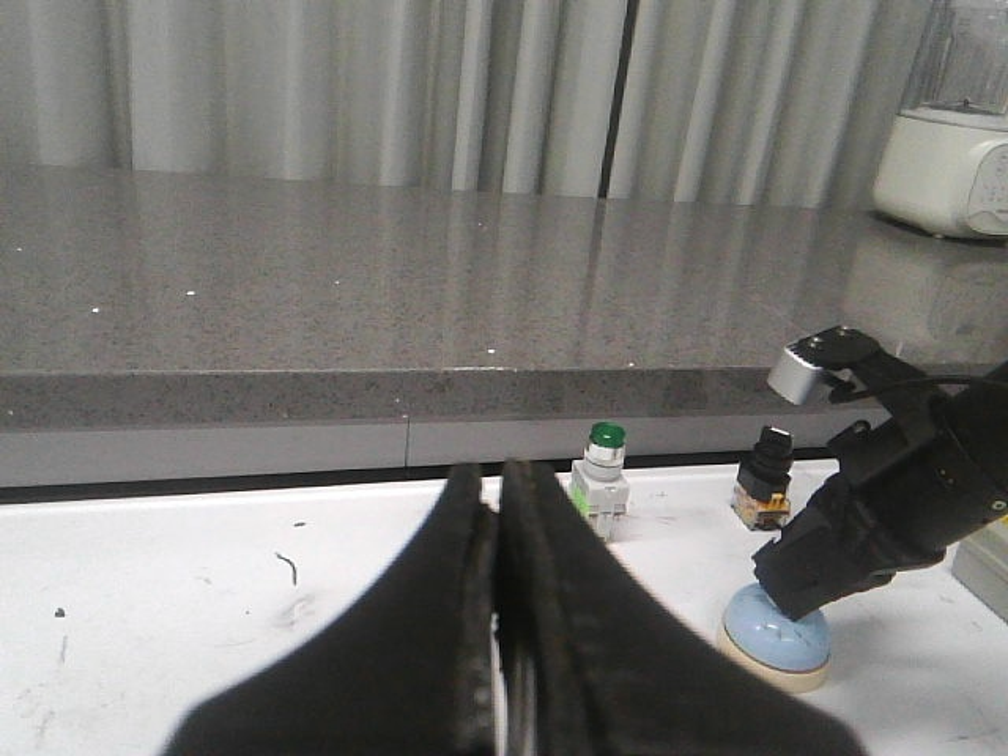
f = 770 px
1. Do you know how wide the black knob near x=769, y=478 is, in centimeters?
3.9 centimeters
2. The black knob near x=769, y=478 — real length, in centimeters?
7.7 centimeters
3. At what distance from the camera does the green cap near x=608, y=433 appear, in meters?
0.524 meters
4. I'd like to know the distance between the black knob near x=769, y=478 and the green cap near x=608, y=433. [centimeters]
13.3 centimeters
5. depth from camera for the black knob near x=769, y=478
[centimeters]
56.4 centimeters
